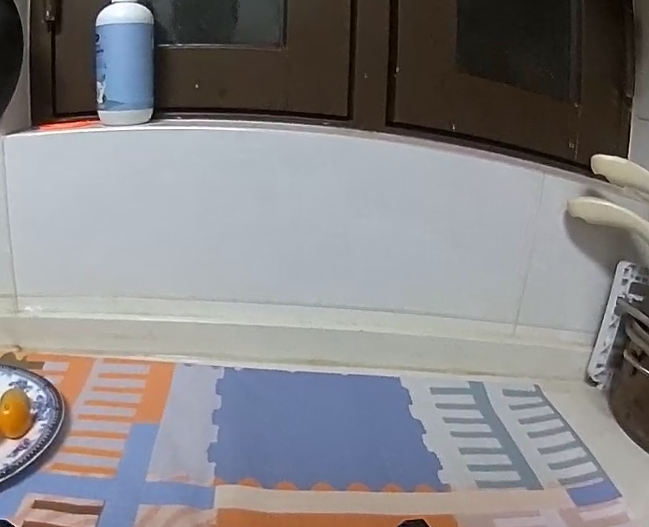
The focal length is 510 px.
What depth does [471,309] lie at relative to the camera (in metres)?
0.589

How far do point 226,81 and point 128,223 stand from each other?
19.4 cm

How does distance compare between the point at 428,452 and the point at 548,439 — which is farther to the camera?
the point at 548,439

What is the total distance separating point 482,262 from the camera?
1.884 feet

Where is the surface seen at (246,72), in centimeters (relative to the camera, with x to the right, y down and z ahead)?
(-7.6, -21.8, 54.8)

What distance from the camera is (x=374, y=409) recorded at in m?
0.480

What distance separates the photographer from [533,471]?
41.5 cm

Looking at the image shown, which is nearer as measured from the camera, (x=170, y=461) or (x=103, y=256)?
(x=170, y=461)

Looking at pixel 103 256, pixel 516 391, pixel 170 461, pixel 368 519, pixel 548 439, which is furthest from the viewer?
pixel 516 391

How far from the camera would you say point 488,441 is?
45.2 cm

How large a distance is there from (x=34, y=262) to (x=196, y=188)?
198 millimetres

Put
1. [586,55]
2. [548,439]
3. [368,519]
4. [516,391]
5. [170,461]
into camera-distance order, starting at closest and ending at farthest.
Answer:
[368,519]
[170,461]
[548,439]
[516,391]
[586,55]

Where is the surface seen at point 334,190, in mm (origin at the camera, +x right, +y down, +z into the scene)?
(12, -75, 529)

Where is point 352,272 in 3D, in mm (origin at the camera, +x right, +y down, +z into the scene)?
(30, 9, 558)

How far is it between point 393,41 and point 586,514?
20.36 inches

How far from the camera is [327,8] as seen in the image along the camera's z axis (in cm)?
54.0

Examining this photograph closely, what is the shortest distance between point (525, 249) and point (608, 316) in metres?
0.141

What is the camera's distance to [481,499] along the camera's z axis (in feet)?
1.215

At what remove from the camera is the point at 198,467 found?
1.189 ft

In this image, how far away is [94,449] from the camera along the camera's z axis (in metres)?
0.361

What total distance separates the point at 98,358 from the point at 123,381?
56 mm

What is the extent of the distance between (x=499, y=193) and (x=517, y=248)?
0.068m
